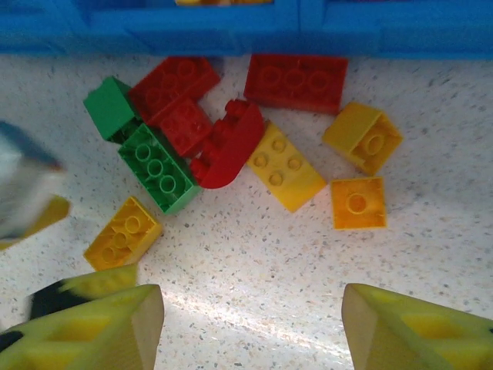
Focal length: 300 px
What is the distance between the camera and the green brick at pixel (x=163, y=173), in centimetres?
Around 22.2 cm.
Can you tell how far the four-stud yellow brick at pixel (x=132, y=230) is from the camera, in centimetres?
The camera is 22.6 cm from the four-stud yellow brick at pixel (x=132, y=230).
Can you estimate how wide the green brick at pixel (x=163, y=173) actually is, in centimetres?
Maybe 3.5 cm.
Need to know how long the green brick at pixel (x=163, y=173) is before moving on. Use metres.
around 0.066 m
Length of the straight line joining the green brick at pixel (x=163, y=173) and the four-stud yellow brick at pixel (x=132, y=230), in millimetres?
Looks like 50 mm.
